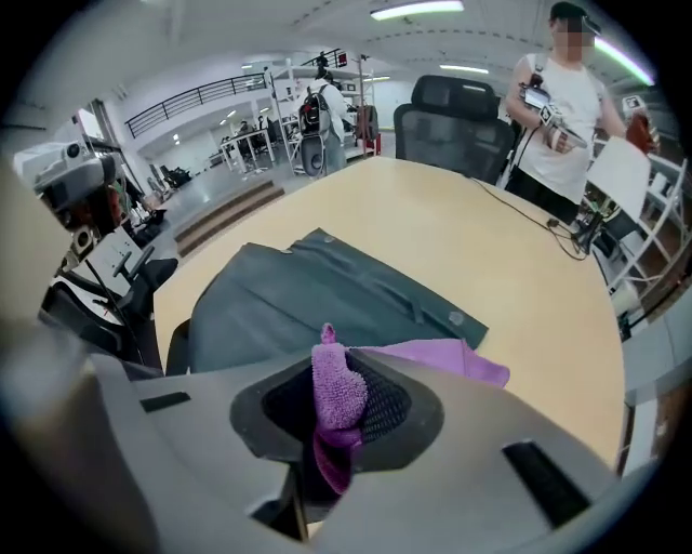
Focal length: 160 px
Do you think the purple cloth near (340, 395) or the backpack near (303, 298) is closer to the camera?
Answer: the purple cloth
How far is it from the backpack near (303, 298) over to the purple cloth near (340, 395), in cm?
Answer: 11.7 cm
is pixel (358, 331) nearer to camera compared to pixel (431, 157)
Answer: yes
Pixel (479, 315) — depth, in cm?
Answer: 17.9 cm
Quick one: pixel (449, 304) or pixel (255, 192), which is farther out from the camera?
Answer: pixel (255, 192)
